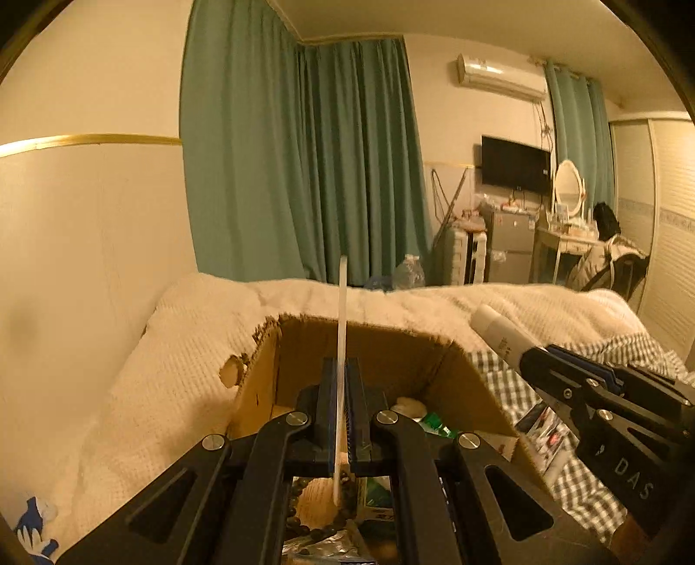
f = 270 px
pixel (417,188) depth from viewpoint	2.02 m.
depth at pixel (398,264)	2.32 m.
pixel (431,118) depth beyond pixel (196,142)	1.06 m.
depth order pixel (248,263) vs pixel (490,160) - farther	Pixel (490,160).
